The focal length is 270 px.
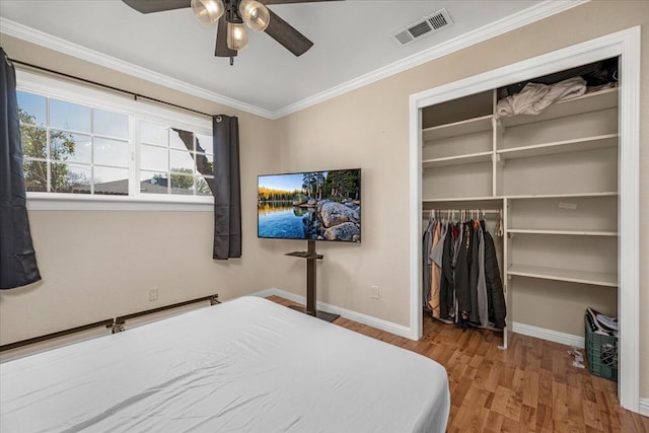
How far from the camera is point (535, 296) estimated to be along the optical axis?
2.49 metres

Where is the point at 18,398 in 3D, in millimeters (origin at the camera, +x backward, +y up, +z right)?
(-947, -630, -1061)

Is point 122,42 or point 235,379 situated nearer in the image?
point 235,379

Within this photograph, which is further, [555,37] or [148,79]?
[148,79]

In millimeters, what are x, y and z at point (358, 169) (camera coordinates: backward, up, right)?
(-2562, 438, 319)

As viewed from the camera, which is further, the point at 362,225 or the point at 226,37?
the point at 362,225

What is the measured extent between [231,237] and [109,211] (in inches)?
45.3

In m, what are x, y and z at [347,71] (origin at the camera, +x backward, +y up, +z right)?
(-2.62, 1.39, 0.22)

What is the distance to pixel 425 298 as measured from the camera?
9.39 ft

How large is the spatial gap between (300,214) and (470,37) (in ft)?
6.74

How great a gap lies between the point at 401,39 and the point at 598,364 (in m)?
2.74

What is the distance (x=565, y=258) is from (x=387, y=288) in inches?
60.3

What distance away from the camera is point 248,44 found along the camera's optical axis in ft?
7.10

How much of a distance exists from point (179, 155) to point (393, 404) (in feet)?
9.80

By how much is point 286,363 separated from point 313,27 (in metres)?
2.17

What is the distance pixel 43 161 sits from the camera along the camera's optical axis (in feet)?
7.08

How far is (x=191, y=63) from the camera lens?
2.47 meters

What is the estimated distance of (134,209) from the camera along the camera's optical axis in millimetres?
2539

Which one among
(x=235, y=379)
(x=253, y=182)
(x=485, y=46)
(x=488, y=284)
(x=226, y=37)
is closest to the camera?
(x=235, y=379)

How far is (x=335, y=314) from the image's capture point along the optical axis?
2.99m

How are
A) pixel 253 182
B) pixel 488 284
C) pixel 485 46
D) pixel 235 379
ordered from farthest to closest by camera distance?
pixel 253 182 → pixel 488 284 → pixel 485 46 → pixel 235 379

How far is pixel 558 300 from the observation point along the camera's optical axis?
2387mm

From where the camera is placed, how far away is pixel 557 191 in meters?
2.35
